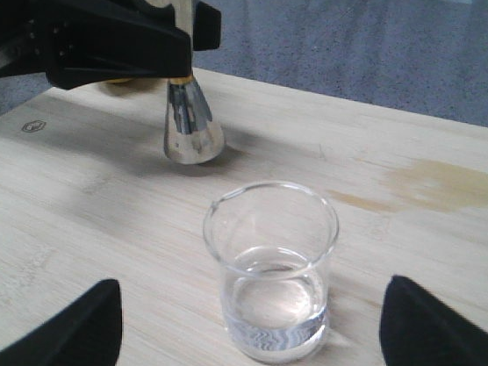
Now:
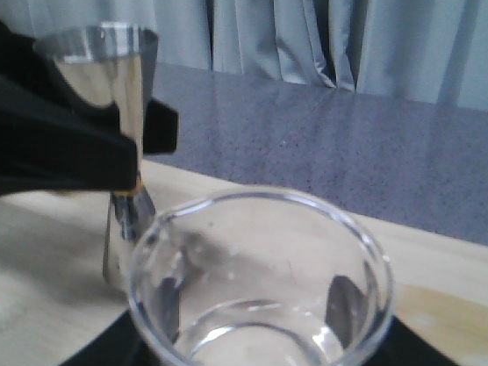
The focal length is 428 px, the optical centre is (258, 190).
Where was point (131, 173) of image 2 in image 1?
[186, 62]
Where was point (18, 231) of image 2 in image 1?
[89, 124]
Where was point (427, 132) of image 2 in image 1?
[458, 33]
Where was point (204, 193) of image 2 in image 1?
[243, 93]
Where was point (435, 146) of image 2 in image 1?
[464, 45]
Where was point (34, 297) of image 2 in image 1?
[111, 171]
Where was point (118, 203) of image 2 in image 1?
[175, 91]
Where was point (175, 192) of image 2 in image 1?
[216, 92]
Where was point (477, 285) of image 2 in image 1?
[480, 158]
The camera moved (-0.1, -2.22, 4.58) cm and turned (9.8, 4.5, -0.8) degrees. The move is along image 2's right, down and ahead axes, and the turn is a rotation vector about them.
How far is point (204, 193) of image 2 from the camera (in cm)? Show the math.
Match in image 1: (243, 93)
Lens distortion: small
Corrected for the turn = (243, 93) rotated by (-9.8, -4.5, 0.8) degrees = (211, 167)
Disparity in y = 167 − 193 = -26 px
Pixels from centre = 167 − 190 = -23 px
Depth = (focal length × move down − pixels from centre × move ahead) / disparity = (428 × (-2.22) − (-23) × 4.58) / (-26) = (-950.16 − (-105.34)) / (-26) = -844.82 / (-26) = 32.5 cm
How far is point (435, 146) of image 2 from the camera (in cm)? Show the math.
Match in image 1: (464, 45)
Lens distortion: small
Corrected for the turn = (464, 45) rotated by (-9.8, -4.5, 0.8) degrees = (418, 129)
Disparity in x = 418 − 435 = -17 px
Pixels from centre = 418 − 258 = 160 px
Depth = (focal length × move right − pixels from centre × move ahead) / disparity = (428 × (-0.1) − 160 × 4.58) / (-17) = (-42.8 − 732.8) / (-17) = -775.6 / (-17) = 45.6 cm
